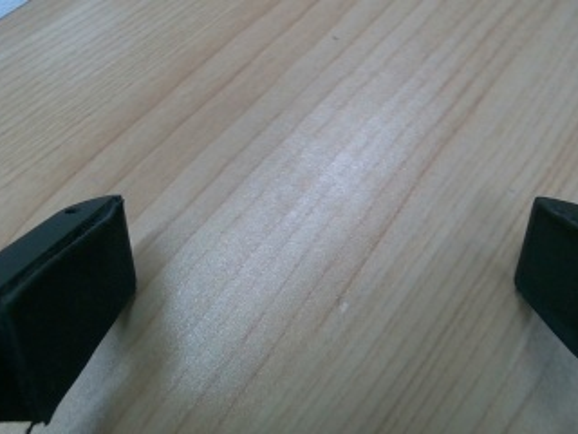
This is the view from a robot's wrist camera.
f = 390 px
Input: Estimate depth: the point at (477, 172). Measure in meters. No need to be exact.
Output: It's about 0.11 meters away.
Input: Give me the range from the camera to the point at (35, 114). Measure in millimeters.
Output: Estimated at 117 millimeters.
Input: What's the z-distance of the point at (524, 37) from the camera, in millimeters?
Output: Around 127 millimeters.
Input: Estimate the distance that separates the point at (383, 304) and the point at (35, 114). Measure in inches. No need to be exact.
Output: roughly 4 inches
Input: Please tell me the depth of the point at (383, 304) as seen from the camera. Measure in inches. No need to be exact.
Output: Somewhere near 4 inches.
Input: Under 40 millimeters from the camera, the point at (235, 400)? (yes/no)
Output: no
